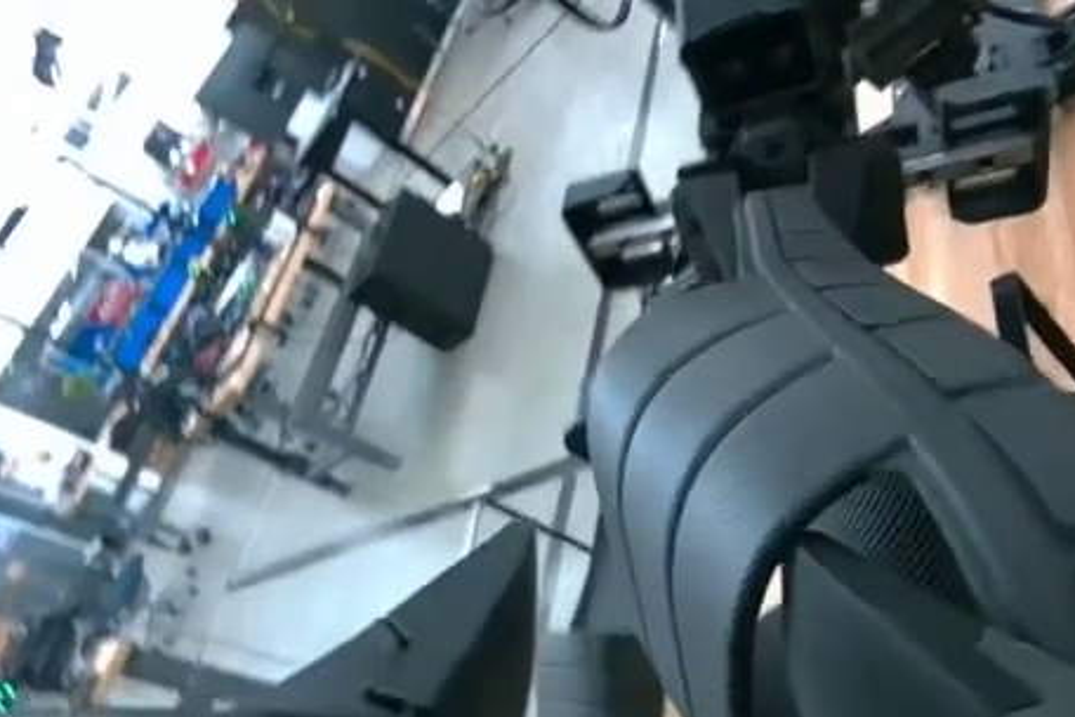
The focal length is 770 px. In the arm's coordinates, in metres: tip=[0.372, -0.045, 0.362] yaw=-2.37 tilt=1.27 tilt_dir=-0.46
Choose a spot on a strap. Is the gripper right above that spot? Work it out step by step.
Strap: pixel (720, 531)
Where the gripper would land: (689, 574)
Offset right in the image ~ 0.007 m
Offset up in the image ~ 0.003 m
Image right, in the arm's axes = (cos(yaw), sin(yaw)) = (cos(-2.37), sin(-2.37)) = (-0.717, -0.697)
Image up, in the arm's axes = (-sin(yaw), cos(yaw)) = (0.697, -0.717)
Move = offset right * image right + offset up * image up = 0.007 * (-0.717, -0.697) + 0.003 * (0.697, -0.717) = (-0.003, -0.007) m
Goal = tip + move = (0.372, -0.045) + (-0.003, -0.007) = (0.369, -0.052) m
Distance to move = sqrt((-0.003)**2 + (-0.007)**2) = 0.008 m
Lined up (within 0.02 m)? 0.008 < 0.02, so yes
